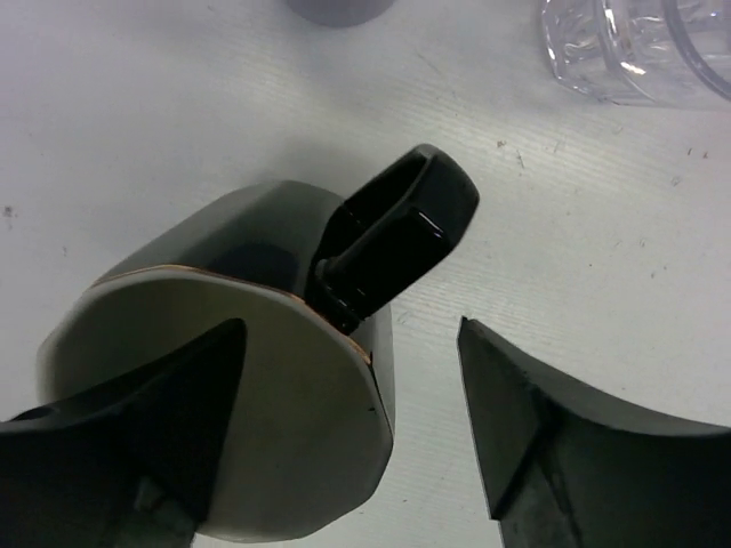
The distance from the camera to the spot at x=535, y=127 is 19 centimeters.
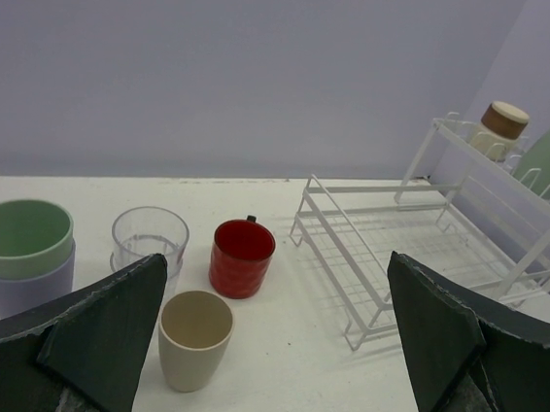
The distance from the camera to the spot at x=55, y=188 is 66 centimeters.
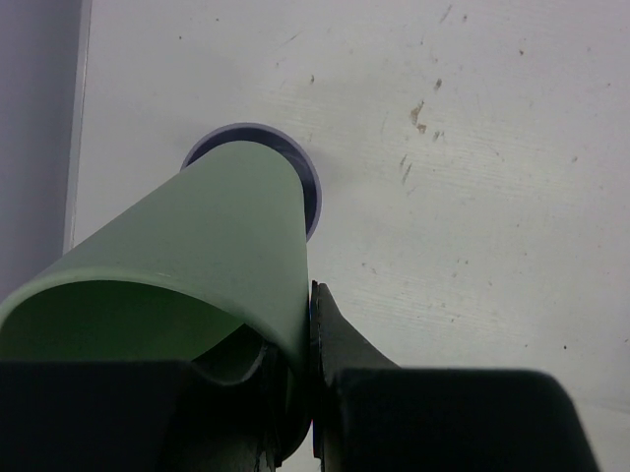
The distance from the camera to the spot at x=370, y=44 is 32 centimeters.
